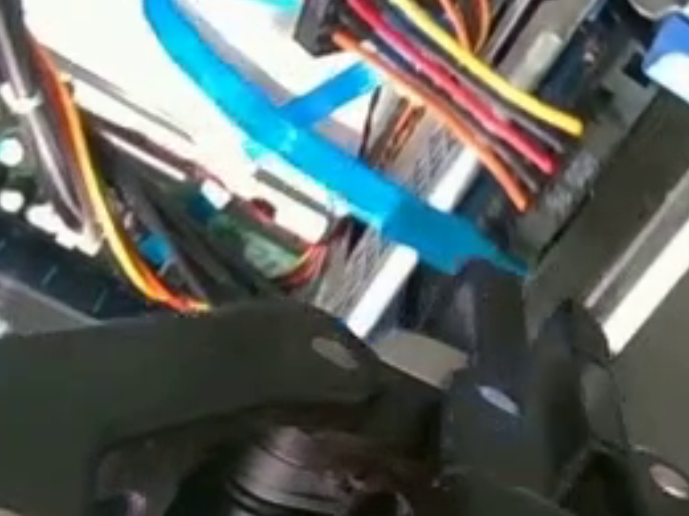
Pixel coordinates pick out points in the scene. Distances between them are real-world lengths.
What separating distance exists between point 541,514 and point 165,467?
3.5 cm

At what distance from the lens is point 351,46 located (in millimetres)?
172

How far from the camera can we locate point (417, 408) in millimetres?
119

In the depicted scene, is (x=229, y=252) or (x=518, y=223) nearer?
(x=518, y=223)

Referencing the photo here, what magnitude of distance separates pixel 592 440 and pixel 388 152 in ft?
0.445

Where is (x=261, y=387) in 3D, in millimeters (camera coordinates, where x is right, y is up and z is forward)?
(-8, -13, 104)

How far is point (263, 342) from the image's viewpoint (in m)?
0.111

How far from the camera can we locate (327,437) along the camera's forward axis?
0.356 feet

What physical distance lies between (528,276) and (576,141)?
0.026 metres

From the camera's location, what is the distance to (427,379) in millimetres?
125

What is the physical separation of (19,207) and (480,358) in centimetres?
22.9

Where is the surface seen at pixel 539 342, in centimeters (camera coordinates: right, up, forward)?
(2.9, -1.3, 15.3)

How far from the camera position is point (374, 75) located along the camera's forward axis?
257 mm

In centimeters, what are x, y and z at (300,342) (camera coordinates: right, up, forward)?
(-0.5, -0.9, 11.4)

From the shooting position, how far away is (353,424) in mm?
111

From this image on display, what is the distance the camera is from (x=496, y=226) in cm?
18.1

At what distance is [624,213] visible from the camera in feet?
0.585

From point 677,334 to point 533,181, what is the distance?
0.482 ft

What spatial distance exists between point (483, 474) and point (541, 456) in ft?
0.060
